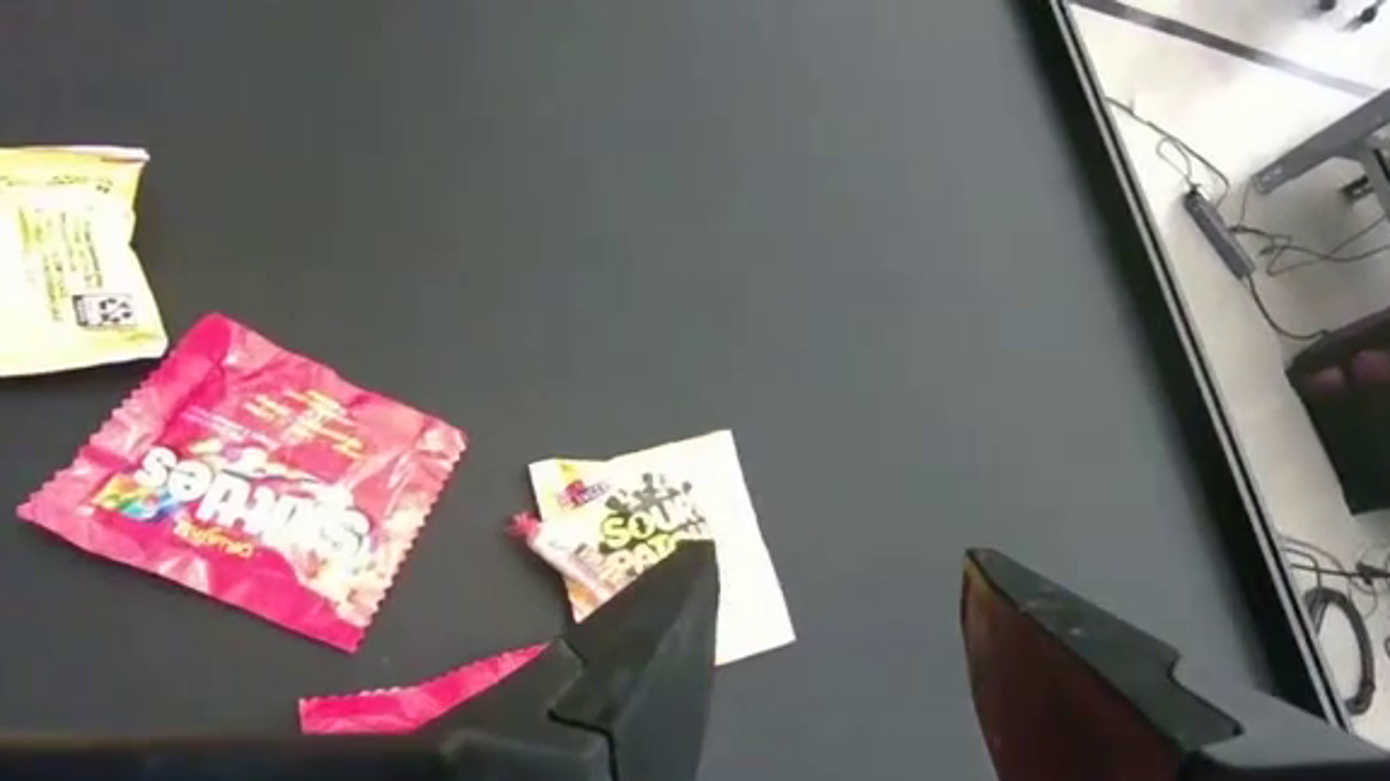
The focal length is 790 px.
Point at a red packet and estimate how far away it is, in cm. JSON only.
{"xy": [255, 482], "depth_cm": 22.0}
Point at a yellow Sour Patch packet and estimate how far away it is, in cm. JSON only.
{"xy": [78, 317], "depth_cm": 20.9}
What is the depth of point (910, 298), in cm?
37.3
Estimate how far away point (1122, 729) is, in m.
0.065
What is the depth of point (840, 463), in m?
0.323
